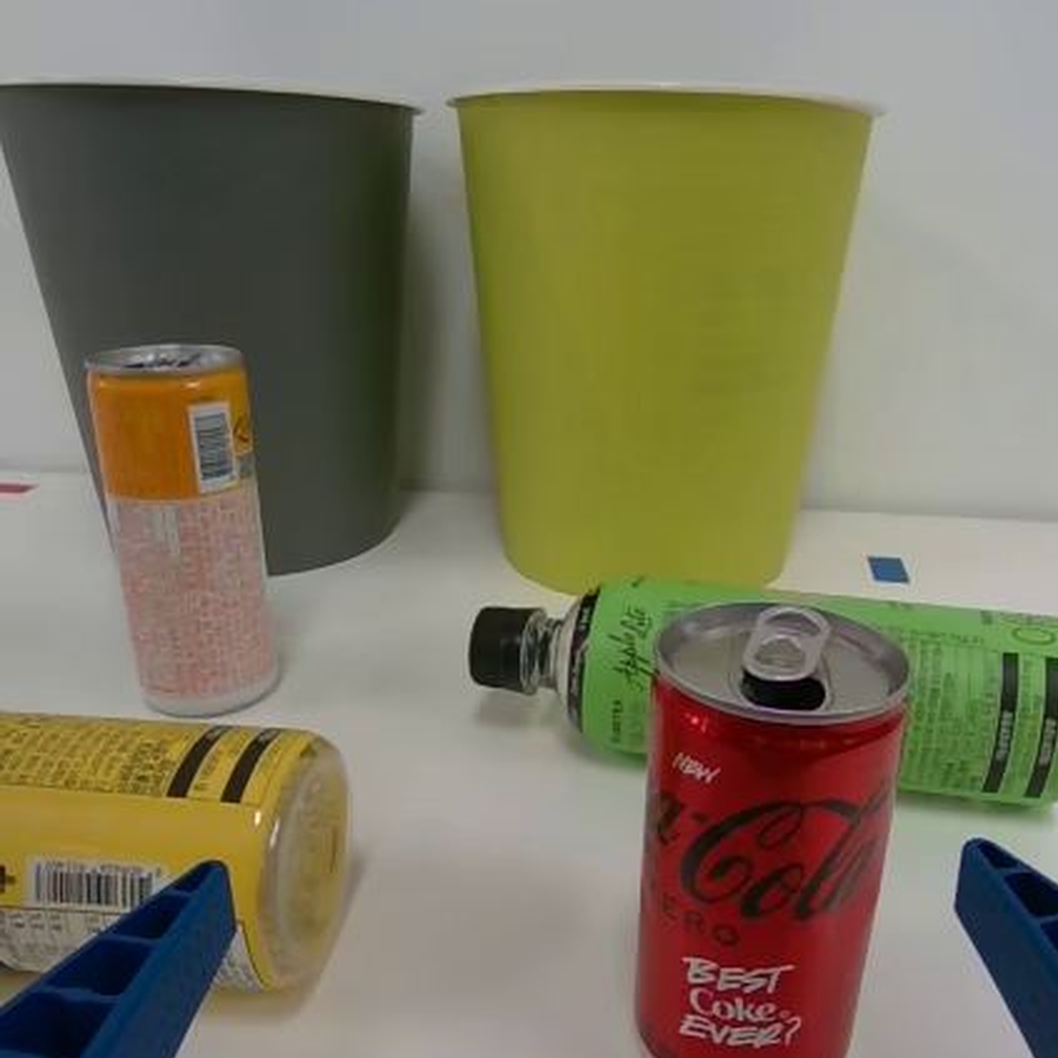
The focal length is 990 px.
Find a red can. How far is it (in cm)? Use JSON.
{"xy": [771, 849], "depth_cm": 18.9}
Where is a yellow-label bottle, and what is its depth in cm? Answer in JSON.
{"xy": [166, 844], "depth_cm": 22.0}
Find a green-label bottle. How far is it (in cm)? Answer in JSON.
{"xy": [964, 699], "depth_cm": 30.7}
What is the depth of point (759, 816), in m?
0.187
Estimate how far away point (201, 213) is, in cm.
42.3
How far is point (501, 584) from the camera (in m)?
0.509
